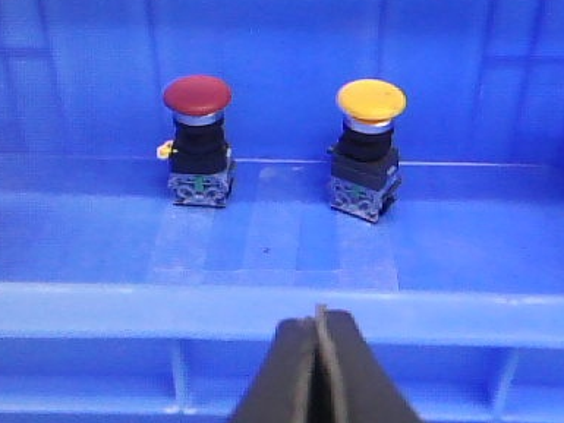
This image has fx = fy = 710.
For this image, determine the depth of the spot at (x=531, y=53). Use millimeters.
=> 408
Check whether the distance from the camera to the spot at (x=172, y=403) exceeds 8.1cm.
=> yes
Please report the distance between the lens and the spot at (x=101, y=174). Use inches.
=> 17.8
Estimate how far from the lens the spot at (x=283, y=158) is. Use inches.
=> 18.1
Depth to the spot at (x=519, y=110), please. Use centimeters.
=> 42.9
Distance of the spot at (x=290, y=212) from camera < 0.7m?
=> yes
